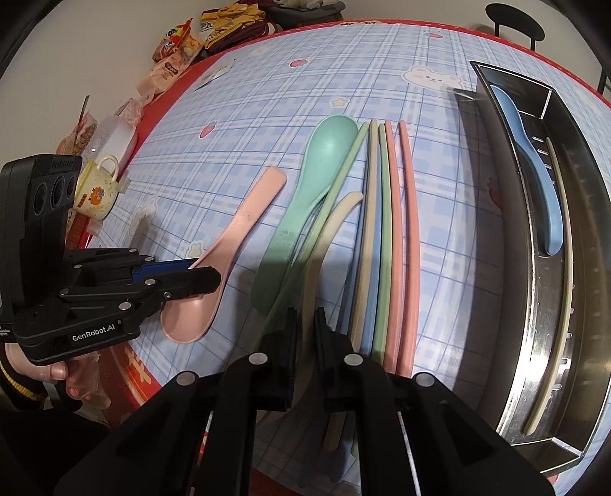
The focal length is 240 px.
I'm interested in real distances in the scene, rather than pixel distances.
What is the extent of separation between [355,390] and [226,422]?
0.040m

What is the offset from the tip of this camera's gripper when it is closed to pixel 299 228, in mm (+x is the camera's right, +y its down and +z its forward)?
(-4, -51, 7)

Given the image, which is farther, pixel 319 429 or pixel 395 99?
pixel 395 99

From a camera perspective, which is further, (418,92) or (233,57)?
(233,57)

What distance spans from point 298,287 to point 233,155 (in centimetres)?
16.1

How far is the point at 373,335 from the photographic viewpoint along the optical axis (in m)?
0.115

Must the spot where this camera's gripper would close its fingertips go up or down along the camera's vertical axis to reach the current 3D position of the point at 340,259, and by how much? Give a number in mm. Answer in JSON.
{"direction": "up", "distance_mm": 33}

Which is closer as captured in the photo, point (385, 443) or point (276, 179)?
point (385, 443)

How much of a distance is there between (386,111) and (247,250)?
16.5cm

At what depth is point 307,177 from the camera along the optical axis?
15.1cm

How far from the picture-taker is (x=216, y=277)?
0.153 m

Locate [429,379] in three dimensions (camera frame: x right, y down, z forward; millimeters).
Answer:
(42, 42, 62)

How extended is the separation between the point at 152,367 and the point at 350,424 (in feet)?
0.579

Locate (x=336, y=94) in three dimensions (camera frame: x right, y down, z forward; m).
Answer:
(0.033, -0.162, 0.197)

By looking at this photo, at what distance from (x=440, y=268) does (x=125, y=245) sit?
0.337m

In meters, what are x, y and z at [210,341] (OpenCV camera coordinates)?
(-0.068, 0.063, 0.152)

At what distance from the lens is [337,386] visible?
0.066 meters

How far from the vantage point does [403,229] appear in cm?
13.1

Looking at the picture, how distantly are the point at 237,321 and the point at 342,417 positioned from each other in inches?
3.59

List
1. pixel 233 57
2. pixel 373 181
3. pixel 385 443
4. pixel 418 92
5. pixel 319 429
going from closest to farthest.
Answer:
pixel 385 443 < pixel 319 429 < pixel 373 181 < pixel 418 92 < pixel 233 57

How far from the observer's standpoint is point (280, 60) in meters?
0.279

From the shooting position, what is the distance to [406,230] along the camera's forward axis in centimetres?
13.1

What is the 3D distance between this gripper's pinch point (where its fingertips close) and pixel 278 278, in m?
0.027

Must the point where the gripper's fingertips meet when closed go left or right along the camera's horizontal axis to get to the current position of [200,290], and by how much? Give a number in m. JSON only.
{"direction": "left", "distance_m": 0.071}

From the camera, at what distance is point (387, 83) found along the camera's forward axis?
181mm

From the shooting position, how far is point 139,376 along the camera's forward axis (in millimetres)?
167

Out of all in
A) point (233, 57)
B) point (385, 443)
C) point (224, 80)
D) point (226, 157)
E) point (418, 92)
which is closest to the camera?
point (385, 443)
